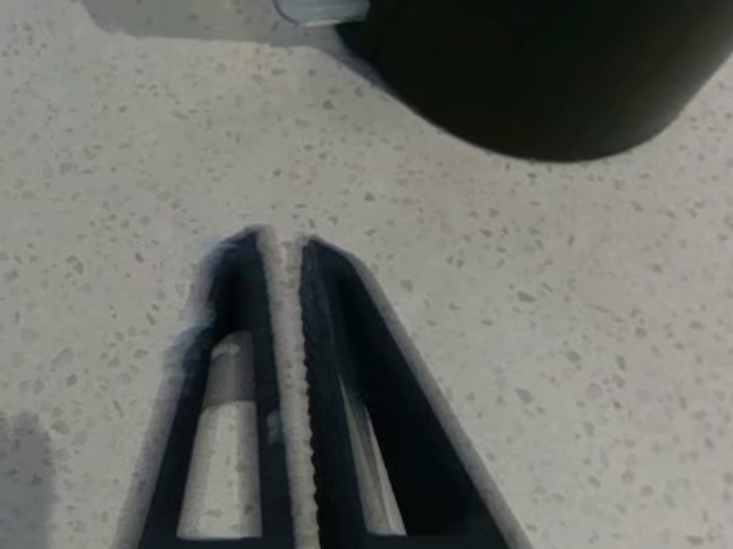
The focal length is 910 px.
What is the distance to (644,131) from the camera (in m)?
0.32

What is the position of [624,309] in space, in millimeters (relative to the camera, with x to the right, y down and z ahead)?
(79, 12, 302)

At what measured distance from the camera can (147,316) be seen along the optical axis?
0.825ft

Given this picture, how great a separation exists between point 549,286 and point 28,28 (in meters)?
0.19

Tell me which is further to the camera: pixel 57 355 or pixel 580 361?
pixel 580 361

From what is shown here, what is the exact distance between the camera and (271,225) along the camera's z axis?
27.6cm

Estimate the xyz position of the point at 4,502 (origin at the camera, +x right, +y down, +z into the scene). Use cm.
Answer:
(-9.4, 6.0, 22.0)

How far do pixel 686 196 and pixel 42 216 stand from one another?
21.4 cm

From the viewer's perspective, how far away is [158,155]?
273 mm

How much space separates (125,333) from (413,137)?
0.387ft

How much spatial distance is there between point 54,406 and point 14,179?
7.1 cm

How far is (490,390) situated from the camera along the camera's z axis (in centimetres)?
27.6

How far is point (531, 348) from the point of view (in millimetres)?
286

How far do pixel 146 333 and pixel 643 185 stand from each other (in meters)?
0.18

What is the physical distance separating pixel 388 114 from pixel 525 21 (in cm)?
5.5

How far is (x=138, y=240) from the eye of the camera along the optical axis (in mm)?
260

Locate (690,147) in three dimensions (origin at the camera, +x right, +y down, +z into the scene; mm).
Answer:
(110, -44, 336)

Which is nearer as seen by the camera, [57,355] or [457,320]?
[57,355]

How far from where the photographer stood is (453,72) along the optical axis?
0.962 feet

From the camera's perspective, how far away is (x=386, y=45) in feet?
0.98

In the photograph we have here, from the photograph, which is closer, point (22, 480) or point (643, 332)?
point (22, 480)
